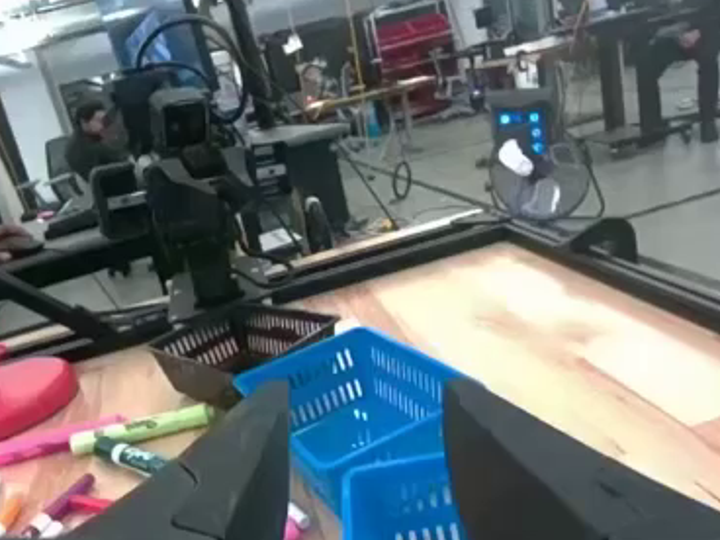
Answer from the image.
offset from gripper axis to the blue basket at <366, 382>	3.4 cm right, then 18.2 cm down.
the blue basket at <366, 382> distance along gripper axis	34.0 cm.
